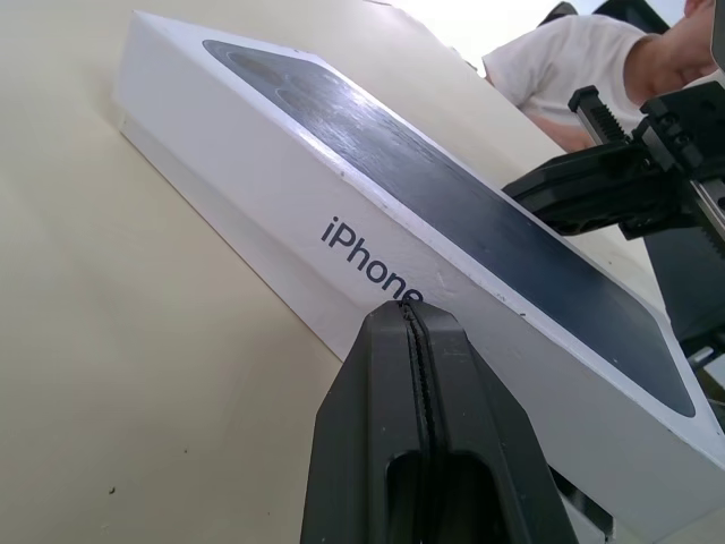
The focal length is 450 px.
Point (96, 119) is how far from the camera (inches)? Depth: 5.4 inches.
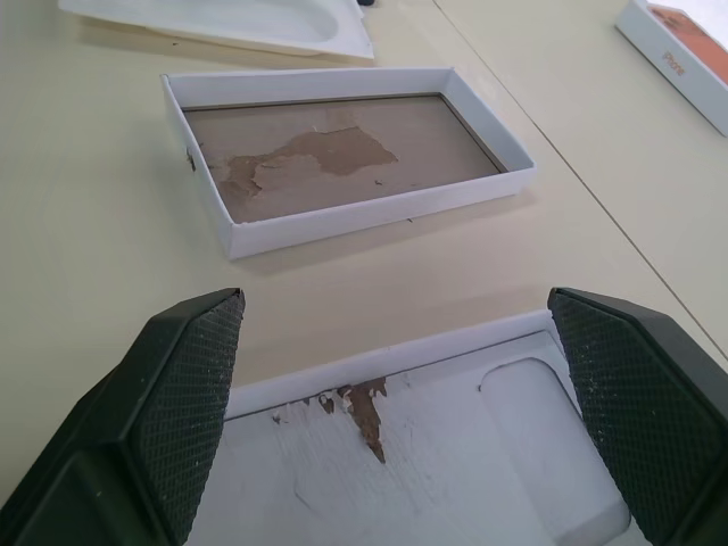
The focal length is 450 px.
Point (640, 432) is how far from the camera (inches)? Depth: 2.7 inches.
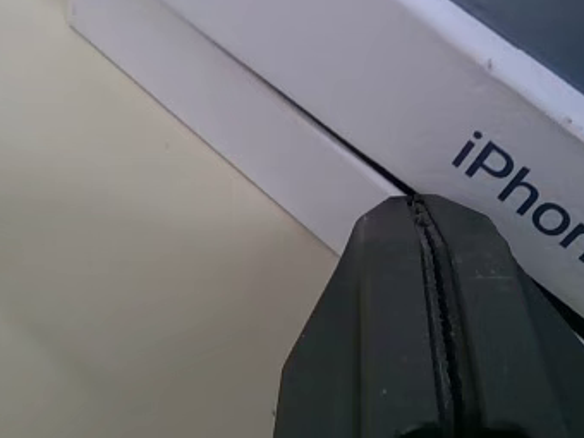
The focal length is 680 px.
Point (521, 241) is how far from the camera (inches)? Depth: 3.5 inches.
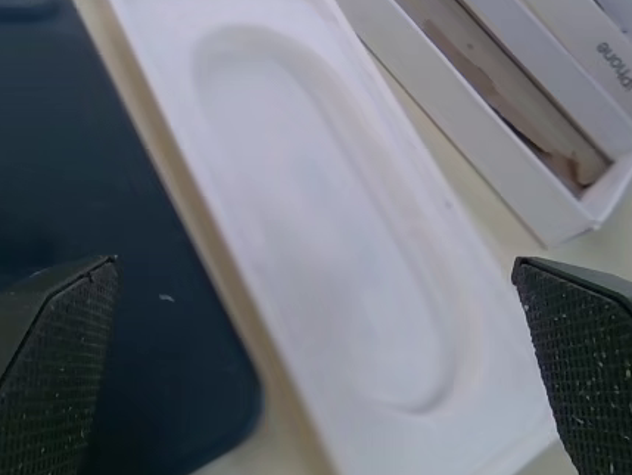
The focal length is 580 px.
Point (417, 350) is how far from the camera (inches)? Depth: 6.6 inches.
